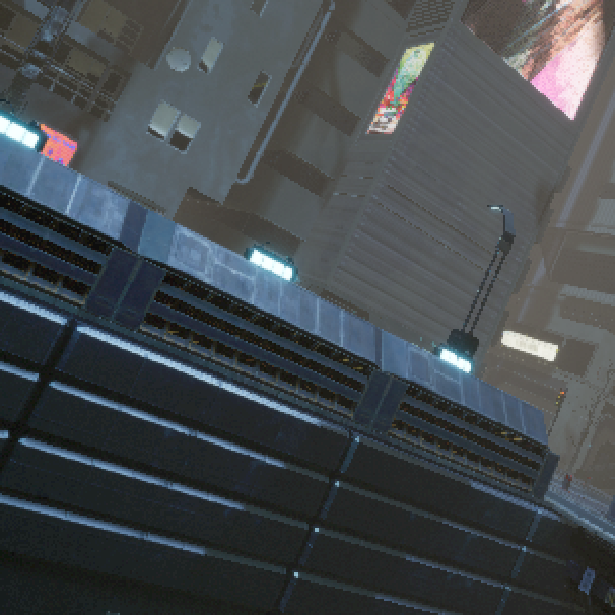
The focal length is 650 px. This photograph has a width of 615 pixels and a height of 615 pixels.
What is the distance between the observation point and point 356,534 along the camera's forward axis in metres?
14.1

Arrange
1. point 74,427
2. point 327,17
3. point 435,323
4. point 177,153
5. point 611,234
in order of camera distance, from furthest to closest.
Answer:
point 611,234, point 435,323, point 327,17, point 177,153, point 74,427

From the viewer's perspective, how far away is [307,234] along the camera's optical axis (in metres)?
28.0

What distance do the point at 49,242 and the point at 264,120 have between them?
57.8 feet

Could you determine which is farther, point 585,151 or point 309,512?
point 585,151

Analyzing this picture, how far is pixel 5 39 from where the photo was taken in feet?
63.3

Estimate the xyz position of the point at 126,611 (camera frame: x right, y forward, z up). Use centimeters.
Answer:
(-317, 1188, -516)

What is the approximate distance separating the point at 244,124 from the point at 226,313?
14.0 metres

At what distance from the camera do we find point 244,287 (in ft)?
39.9

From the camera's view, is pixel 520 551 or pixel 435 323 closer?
pixel 520 551

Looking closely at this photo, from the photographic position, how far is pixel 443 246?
2797 cm

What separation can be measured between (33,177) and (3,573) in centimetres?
627

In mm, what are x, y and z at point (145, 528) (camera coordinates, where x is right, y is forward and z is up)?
(-2840, 11677, -3724)

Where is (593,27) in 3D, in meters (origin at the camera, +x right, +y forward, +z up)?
(15.52, 34.49, 15.40)

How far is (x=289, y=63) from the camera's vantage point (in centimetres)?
2423

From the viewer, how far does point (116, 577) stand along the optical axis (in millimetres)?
11475

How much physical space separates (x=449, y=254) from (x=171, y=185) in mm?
12376

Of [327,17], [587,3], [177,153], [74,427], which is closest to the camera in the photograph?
[74,427]

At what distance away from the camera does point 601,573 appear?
1703 cm

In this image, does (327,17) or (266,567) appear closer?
(266,567)

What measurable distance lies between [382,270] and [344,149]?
577 centimetres

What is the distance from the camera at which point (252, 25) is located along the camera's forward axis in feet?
76.0

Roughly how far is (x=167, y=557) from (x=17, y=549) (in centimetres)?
254
